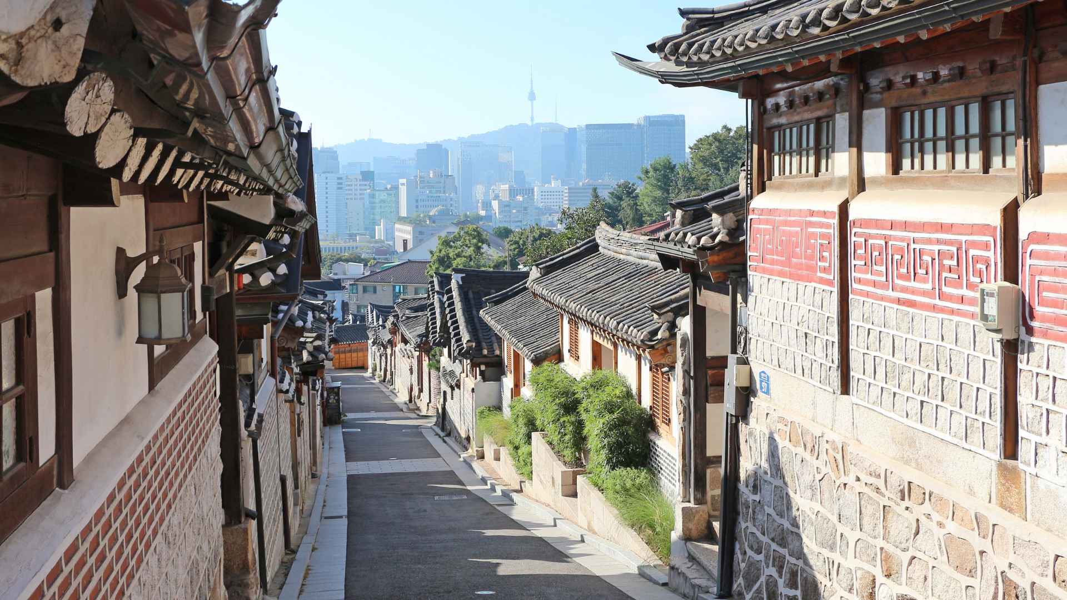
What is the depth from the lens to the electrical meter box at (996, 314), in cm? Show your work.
Edge pixels: (1002, 281), (1002, 339)
Physical size across the view: about 34.9 cm
Size in pixels = 339 - 281 = 58 px
Focal length: about 960 px
Distance from the camera = focal length * physical size / size in pixels = 960 * 34.9 / 58 = 577.7 cm
